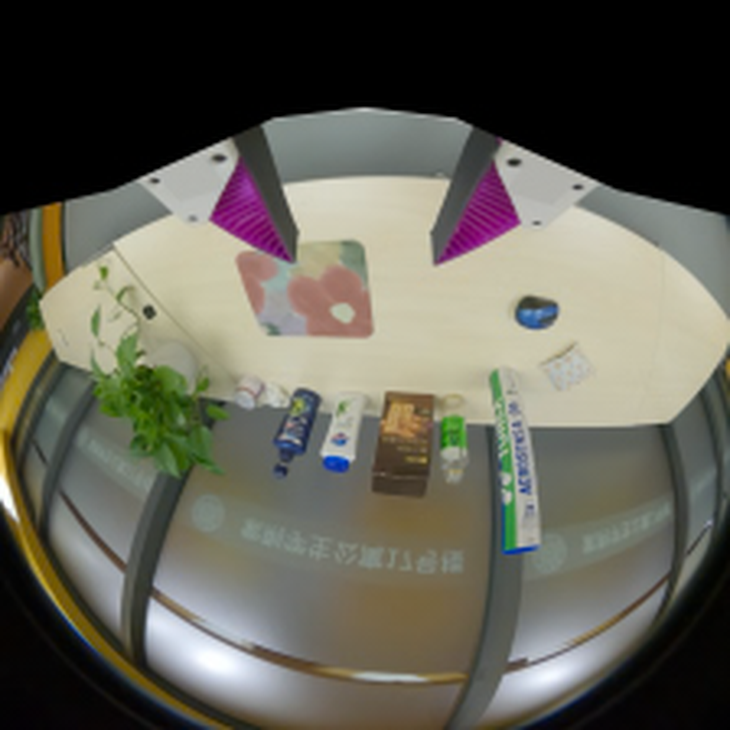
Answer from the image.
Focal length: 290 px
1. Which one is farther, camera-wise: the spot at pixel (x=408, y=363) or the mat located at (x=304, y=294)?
The spot at pixel (x=408, y=363).
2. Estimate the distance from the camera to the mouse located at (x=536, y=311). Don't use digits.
Forty-three centimetres.
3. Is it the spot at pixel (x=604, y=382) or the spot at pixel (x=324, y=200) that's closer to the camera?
The spot at pixel (x=324, y=200).
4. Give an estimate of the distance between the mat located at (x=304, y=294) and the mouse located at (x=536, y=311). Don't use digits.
Forty-three centimetres.
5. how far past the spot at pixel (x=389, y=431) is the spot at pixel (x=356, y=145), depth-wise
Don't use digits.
Thirty-two centimetres.
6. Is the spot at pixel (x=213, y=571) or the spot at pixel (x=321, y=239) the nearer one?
The spot at pixel (x=321, y=239).
